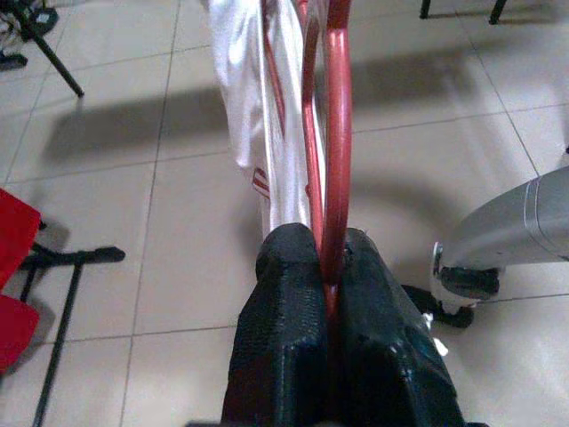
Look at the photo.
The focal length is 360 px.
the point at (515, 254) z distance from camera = 43 cm.
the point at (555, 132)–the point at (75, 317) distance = 142 cm.
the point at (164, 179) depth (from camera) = 108 cm.
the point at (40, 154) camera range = 118 cm.
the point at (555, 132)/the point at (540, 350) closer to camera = The point at (540, 350).
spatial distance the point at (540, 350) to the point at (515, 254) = 50 cm.
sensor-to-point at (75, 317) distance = 92 cm.
